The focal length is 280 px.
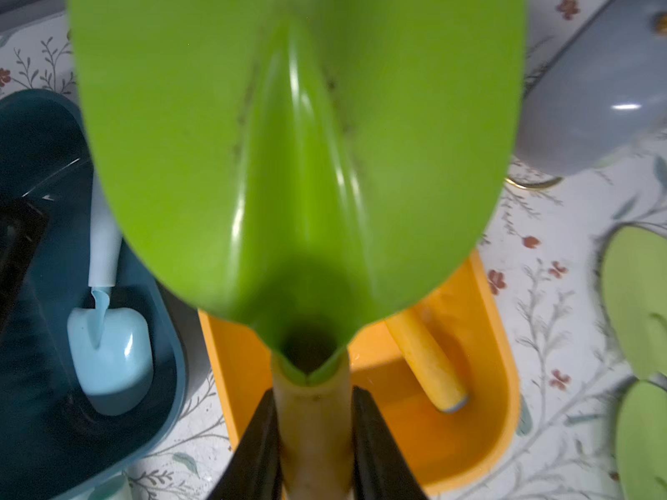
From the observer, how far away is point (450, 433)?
180 mm

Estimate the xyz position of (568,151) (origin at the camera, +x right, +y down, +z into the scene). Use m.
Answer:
(0.131, -0.051, 0.162)

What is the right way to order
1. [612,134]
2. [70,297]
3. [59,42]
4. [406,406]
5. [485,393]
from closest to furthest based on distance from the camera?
[612,134], [485,393], [406,406], [70,297], [59,42]

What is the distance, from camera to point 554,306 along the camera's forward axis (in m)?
0.221

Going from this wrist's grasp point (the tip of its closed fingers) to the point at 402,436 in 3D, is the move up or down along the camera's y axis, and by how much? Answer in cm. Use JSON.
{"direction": "down", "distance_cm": 6.9}

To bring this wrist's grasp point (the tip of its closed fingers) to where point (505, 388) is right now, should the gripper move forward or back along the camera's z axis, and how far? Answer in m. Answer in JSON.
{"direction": "forward", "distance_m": 0.063}

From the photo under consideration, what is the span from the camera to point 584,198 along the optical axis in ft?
0.735

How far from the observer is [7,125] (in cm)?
19.9

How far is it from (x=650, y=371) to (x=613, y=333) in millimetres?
29

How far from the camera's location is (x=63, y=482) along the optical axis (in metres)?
0.169

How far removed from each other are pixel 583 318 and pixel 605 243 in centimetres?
5.6

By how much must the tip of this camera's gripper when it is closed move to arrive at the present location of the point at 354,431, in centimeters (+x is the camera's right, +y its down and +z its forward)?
(0.9, -0.6, -2.3)

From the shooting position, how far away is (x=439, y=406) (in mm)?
182

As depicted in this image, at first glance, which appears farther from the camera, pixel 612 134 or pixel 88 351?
pixel 88 351

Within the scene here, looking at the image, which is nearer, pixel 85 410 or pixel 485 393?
pixel 485 393

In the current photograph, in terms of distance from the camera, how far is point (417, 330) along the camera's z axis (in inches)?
7.67

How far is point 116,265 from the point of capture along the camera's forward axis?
222 millimetres

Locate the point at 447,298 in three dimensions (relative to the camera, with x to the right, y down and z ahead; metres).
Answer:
(0.082, 0.032, 0.209)

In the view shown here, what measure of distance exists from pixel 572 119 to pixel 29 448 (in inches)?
15.45

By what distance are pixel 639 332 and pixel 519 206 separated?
0.116 meters

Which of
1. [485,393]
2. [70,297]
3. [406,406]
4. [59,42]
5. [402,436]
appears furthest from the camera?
[59,42]

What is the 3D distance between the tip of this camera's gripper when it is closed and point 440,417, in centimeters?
13.6

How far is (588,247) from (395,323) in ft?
0.529

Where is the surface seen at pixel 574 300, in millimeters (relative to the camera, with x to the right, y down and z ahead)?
(182, 36, 221)

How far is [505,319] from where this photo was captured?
0.222 meters

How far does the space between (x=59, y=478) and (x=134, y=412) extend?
5.4 centimetres

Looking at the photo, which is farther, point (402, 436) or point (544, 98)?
point (402, 436)
